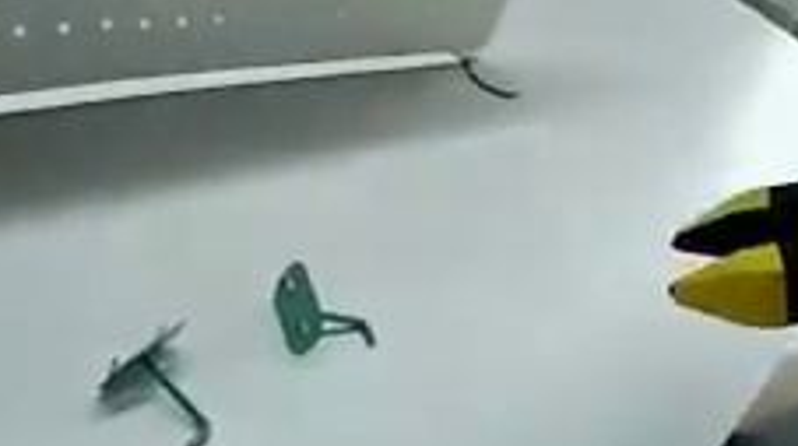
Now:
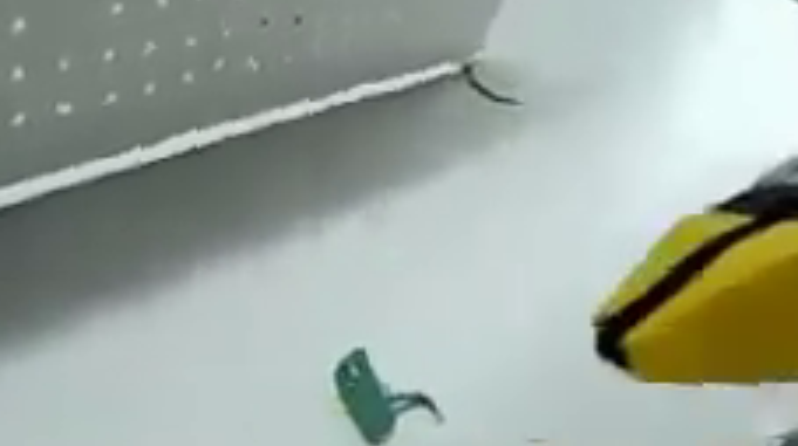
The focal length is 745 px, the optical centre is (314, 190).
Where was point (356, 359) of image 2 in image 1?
[294, 274]
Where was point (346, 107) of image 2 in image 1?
[344, 76]
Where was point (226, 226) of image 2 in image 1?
[206, 157]
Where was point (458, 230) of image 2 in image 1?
[432, 195]
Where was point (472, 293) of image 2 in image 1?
[435, 249]
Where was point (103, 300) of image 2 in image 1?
[77, 200]
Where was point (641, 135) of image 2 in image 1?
[637, 146]
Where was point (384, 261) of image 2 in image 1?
[353, 209]
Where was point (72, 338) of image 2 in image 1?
[40, 226]
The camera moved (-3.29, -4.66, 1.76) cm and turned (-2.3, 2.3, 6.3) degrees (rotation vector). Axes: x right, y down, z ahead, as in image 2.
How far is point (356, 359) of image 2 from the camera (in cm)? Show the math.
Match in image 1: (294, 274)
Lens distortion: small
Corrected for the turn = (294, 274) rotated by (2.3, -2.3, -6.3) degrees = (272, 247)
Disparity in y = 247 - 359 = -112 px
Pixels from centre = 247 - 190 = 57 px
Depth = (focal length × move down - pixels from centre × move ahead) / disparity = (745 × (-4.66) - 57 × 1.76) / (-112) = (-3471.7 - 100.32) / (-112) = -3572.02 / (-112) = 31.9 cm
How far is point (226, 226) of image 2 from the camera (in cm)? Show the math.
Match in image 1: (206, 157)
Lens distortion: small
Corrected for the turn = (206, 157) rotated by (2.3, -2.3, -6.3) degrees = (170, 141)
Disparity in y = 141 - 226 = -85 px
Pixels from centre = 141 - 190 = -49 px
Depth = (focal length × move down - pixels from centre × move ahead) / disparity = (745 × (-4.66) - (-49) × 1.76) / (-85) = (-3471.7 - (-86.24)) / (-85) = -3385.46 / (-85) = 39.8 cm
